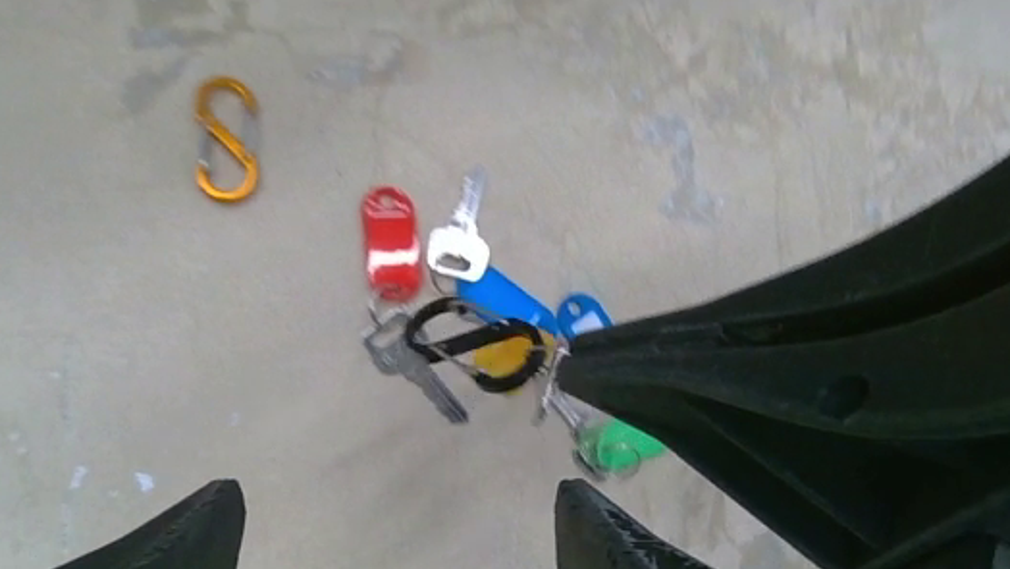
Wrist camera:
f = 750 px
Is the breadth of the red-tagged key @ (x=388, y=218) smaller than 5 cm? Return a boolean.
True
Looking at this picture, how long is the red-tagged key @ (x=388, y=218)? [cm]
4.9
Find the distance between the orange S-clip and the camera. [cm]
29.1
